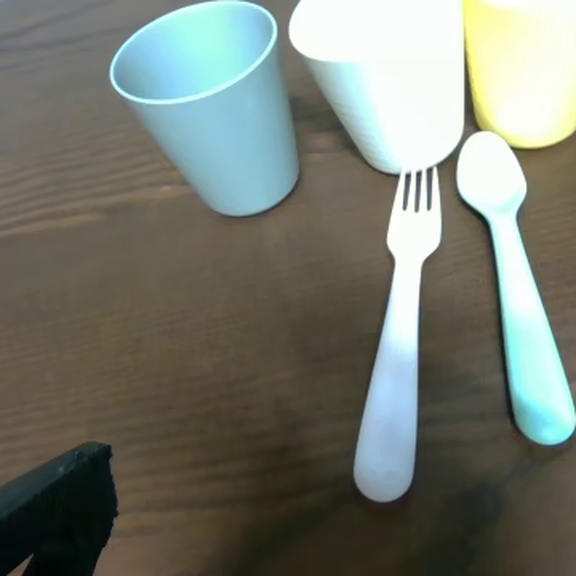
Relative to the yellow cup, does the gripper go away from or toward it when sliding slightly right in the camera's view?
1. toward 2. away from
1
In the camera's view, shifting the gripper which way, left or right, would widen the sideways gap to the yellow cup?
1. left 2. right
1
